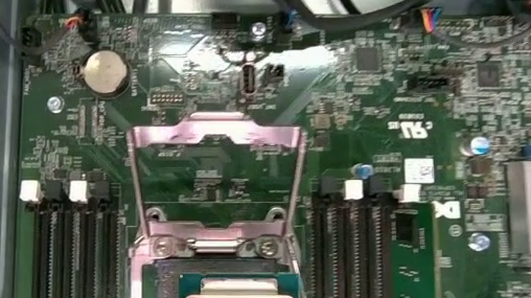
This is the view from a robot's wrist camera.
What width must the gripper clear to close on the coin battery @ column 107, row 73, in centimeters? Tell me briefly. The coin battery @ column 107, row 73 has a width of 2.2 cm.
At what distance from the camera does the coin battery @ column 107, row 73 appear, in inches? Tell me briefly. Measured from the camera, the coin battery @ column 107, row 73 is 7.4 in away.
